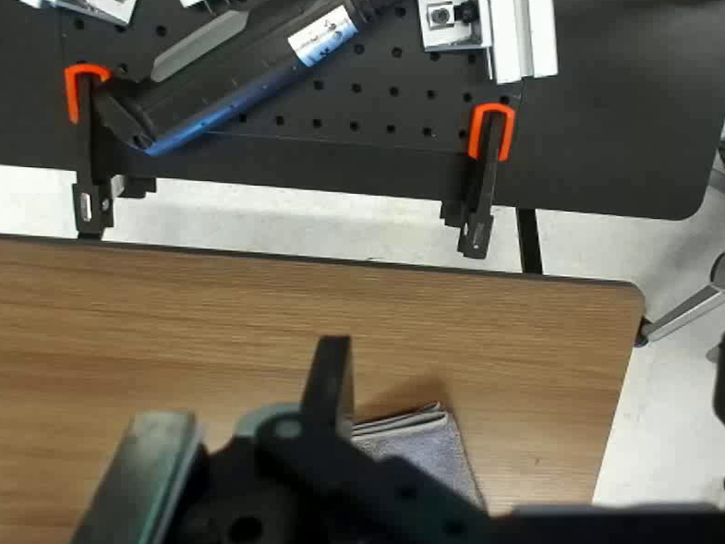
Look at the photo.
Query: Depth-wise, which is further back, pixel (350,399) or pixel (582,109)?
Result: pixel (582,109)
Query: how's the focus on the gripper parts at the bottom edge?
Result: blurry, out of focus
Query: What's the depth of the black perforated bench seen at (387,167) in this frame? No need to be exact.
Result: 567 mm
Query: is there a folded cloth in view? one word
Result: Yes
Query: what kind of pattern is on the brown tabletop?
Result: wood grain
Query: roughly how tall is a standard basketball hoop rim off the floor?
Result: 10 feet, about 3.05 m
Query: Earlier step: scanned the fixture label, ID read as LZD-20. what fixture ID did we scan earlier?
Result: LZD-20
